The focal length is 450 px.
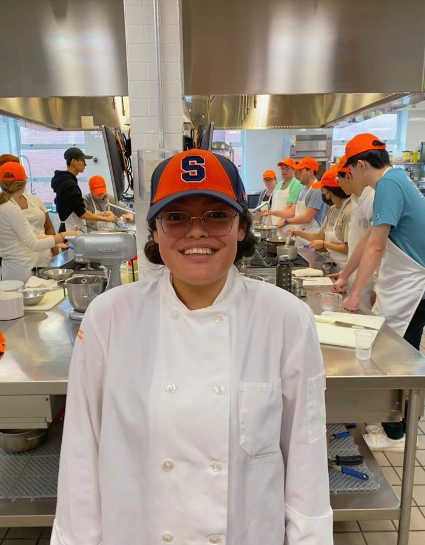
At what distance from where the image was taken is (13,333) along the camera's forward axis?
1.93 meters

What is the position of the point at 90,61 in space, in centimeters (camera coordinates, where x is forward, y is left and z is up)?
(339, 92, 159)

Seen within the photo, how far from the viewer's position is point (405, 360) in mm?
1654

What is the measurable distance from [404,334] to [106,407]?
2.07m

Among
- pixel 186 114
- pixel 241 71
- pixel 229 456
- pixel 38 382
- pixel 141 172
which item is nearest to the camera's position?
pixel 229 456

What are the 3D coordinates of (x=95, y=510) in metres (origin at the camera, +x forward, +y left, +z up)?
(1.01, 0.26, -0.53)

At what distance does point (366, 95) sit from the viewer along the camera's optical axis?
3.62 meters

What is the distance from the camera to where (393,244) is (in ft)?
8.11

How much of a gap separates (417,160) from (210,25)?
7239mm

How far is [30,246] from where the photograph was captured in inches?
126

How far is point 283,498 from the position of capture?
1015 millimetres

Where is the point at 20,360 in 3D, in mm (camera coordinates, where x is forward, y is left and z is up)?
(1658, 709, -322)

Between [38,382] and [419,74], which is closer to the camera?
[38,382]

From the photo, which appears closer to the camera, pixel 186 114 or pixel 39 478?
pixel 39 478

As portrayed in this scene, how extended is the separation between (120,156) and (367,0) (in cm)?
215

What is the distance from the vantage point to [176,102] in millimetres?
2244

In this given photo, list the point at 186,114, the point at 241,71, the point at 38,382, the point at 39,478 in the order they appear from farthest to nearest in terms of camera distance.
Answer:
the point at 241,71
the point at 186,114
the point at 39,478
the point at 38,382

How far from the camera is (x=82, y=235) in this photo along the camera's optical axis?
6.56 ft

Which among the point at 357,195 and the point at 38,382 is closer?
the point at 38,382

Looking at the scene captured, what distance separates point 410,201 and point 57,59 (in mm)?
2698

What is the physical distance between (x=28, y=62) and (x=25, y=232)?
128 cm

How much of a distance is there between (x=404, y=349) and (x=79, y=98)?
12.7 ft

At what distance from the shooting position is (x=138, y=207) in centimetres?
230
